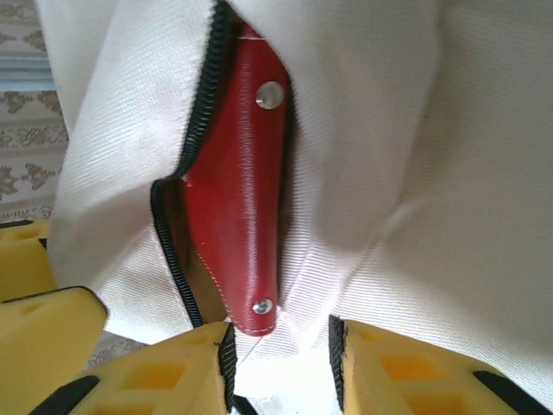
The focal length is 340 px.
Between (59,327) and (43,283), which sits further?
(43,283)

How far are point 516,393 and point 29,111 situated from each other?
760mm

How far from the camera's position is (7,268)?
0.128m

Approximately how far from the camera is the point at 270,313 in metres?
0.118

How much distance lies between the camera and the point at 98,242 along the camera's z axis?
0.412ft

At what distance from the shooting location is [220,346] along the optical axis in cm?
7.5

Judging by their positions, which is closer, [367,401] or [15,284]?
[367,401]

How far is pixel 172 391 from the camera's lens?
59 mm

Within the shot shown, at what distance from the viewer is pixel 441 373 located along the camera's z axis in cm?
6.4

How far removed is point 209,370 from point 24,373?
56mm

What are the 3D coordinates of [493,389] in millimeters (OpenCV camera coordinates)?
(37, 32, 58)

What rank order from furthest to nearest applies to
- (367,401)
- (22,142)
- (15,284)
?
(22,142) > (15,284) > (367,401)

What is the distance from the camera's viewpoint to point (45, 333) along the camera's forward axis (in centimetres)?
9.0

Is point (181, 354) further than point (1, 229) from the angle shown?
No

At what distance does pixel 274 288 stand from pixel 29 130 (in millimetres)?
678

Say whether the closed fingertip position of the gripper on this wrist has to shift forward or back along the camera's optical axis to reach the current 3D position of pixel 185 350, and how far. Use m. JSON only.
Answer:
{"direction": "back", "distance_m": 0.020}

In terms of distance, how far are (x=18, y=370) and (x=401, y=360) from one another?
93 millimetres

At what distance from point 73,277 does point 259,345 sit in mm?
79

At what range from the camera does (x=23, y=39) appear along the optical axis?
527 millimetres

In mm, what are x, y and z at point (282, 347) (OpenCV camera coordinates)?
(1, 53, 127)

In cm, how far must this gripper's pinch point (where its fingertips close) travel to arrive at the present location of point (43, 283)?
10.5

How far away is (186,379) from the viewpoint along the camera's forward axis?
2.48 inches

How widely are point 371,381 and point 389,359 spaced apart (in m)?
0.012

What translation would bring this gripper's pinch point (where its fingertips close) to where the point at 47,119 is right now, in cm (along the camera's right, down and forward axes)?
(-42.8, -19.7, 52.3)

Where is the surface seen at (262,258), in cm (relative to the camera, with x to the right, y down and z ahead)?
(-0.5, 1.6, 10.6)

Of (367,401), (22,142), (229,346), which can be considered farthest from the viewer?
(22,142)
